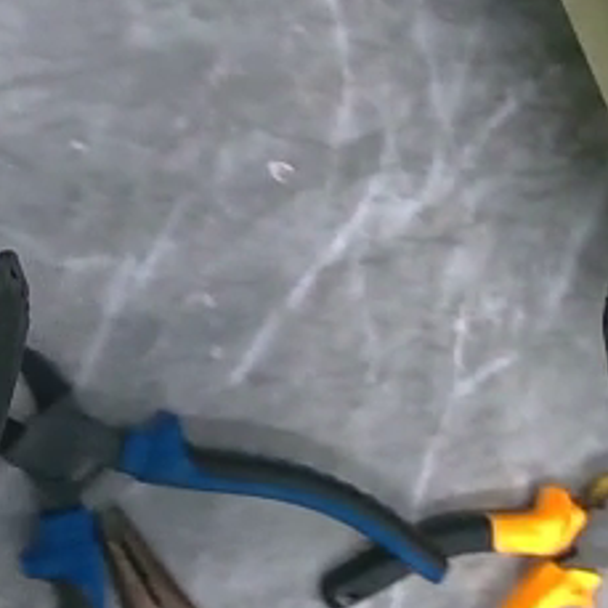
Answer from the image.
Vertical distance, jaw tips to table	16.3 cm
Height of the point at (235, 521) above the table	0.0 cm
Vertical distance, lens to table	29.5 cm
